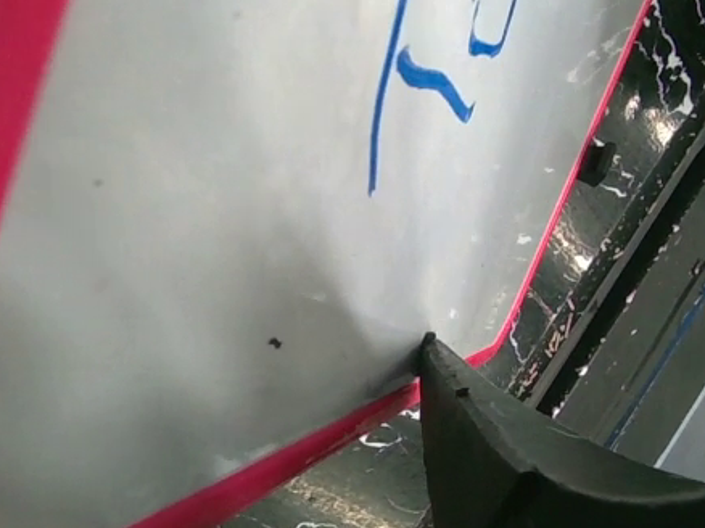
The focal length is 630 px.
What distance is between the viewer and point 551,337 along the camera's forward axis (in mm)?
354

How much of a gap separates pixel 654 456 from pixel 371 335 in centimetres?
34.9

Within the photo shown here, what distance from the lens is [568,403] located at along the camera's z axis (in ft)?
1.174

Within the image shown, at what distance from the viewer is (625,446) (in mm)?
396

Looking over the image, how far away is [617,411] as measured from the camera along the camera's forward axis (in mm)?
384

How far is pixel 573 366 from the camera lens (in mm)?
361

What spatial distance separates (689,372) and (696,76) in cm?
18.7

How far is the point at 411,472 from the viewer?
1.004 feet

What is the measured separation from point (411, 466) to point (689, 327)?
0.708 ft

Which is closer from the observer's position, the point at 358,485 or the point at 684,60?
the point at 358,485

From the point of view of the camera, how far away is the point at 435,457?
0.122 meters

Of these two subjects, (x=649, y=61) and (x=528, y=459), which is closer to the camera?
(x=528, y=459)

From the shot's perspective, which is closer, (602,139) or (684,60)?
(602,139)

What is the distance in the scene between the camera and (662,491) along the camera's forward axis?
0.068m

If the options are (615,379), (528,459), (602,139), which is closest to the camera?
(528,459)

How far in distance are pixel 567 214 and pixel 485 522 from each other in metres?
0.258

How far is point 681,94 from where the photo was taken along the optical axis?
13.66 inches

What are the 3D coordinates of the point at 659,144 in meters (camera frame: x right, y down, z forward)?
(0.165, -0.065, 0.347)

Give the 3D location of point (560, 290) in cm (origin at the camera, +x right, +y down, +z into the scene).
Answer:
(10.8, 1.4, 33.2)

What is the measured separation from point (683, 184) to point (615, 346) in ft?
0.348

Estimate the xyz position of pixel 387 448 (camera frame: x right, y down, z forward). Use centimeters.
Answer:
(1.6, 8.6, 29.3)

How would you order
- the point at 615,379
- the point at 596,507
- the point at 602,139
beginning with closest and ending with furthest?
the point at 596,507 → the point at 602,139 → the point at 615,379

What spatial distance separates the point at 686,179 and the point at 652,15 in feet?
0.359
